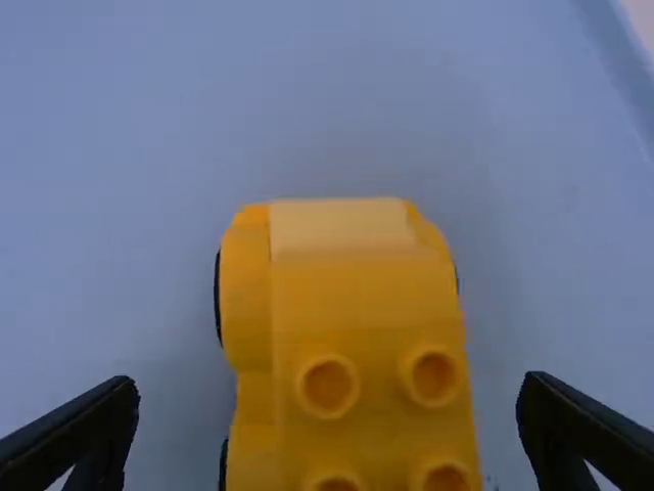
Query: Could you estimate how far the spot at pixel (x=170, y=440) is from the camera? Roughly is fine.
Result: 12 cm
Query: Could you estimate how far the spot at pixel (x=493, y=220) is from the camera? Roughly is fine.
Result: 14 cm
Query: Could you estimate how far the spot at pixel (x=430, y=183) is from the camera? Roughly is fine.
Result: 14 cm
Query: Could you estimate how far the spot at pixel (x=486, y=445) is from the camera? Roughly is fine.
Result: 13 cm
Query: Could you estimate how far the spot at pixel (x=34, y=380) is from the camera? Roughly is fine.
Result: 11 cm
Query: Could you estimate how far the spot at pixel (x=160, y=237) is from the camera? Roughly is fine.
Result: 12 cm
